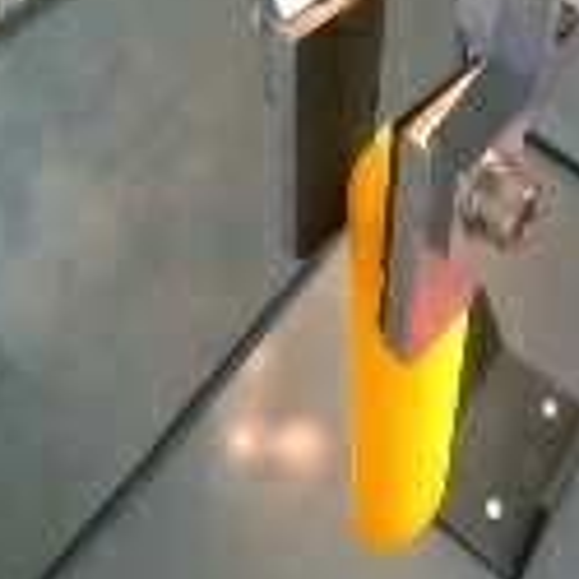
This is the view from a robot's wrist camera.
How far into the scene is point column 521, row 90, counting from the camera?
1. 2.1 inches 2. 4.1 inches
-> 2
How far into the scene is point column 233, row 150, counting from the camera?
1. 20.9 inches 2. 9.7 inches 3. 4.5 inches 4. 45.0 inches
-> 1
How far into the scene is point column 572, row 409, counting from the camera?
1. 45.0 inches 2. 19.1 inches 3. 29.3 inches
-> 2
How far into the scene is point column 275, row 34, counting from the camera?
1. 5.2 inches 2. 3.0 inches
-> 1
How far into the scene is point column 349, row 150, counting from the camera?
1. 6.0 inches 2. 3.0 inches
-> 1
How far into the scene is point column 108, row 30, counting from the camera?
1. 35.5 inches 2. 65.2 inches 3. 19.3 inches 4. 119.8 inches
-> 3
